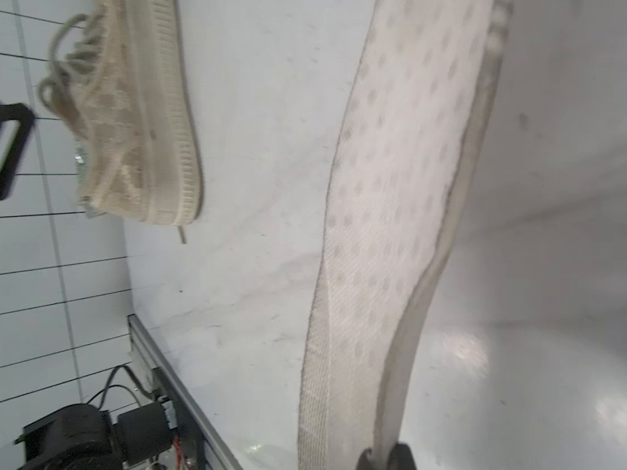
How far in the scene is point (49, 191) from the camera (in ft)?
2.327

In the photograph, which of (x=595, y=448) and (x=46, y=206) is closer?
(x=595, y=448)

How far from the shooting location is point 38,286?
0.718m

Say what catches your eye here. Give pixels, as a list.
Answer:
- insole (414, 151)

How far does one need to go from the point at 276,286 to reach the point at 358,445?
17.9 cm

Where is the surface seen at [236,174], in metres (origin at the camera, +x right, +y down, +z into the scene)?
(-0.055, -0.042, 0.306)

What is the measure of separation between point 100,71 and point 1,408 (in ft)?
2.045

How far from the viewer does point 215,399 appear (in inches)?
16.17

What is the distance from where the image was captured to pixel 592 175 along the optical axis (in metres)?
0.096

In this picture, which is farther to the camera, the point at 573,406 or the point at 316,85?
the point at 316,85

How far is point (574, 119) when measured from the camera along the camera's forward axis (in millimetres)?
99

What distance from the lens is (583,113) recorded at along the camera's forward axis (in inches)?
3.82

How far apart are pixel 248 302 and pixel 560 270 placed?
24.7 cm

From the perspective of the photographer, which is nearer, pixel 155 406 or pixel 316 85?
pixel 316 85

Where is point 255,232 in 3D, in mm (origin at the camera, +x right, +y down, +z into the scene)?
(-39, -1, 288)

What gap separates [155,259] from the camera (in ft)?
1.823

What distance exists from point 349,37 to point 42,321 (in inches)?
29.62

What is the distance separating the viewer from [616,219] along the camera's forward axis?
0.300 ft
